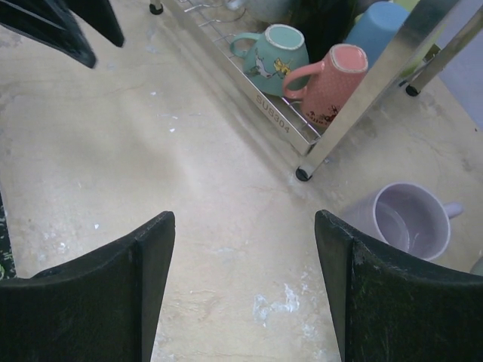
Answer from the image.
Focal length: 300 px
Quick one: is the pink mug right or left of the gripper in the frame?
right
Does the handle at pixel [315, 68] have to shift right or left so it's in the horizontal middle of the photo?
left
